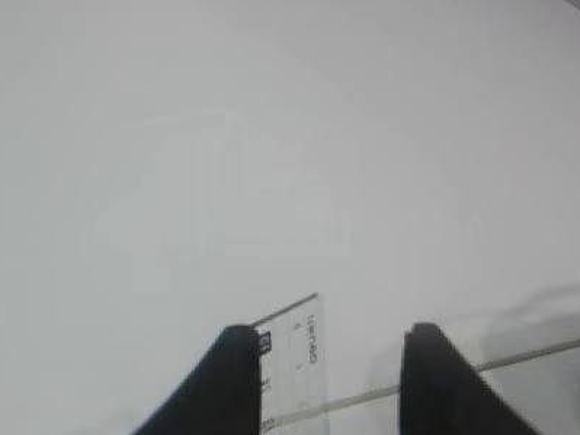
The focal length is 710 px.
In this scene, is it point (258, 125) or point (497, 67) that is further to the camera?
point (497, 67)

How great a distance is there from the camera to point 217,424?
87mm

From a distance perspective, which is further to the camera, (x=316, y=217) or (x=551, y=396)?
(x=316, y=217)

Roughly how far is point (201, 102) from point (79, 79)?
9.1 cm

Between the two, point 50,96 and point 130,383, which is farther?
point 50,96

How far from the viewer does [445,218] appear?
45.1 cm

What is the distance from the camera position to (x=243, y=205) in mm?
434

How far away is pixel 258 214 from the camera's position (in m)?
0.43

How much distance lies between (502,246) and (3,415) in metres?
0.29

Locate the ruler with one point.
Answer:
[292, 362]

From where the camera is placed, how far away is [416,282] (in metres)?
0.40

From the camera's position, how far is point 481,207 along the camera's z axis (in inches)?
18.38

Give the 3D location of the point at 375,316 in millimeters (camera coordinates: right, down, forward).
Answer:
(45, 52, 374)

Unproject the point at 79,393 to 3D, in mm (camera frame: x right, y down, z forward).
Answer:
(-90, 75, 314)

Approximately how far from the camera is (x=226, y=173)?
460 mm

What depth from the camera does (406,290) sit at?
1.291ft

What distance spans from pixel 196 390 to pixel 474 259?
350 millimetres

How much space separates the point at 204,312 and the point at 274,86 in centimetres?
25.3
